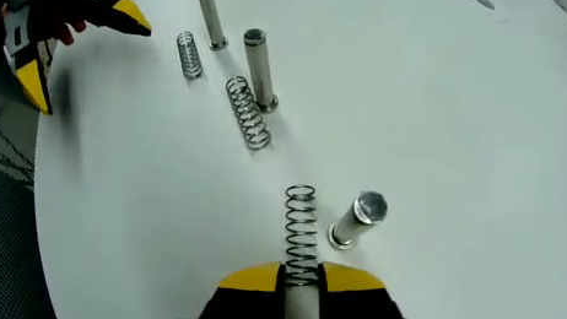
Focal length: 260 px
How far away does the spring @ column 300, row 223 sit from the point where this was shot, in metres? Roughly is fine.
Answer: 0.13 metres from the camera.
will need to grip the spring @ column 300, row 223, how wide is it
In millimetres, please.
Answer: Looks like 16 millimetres.
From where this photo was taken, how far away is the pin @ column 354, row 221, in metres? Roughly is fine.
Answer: Its depth is about 0.08 metres.
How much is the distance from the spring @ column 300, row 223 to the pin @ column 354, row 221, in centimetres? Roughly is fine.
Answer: Just about 5 centimetres.
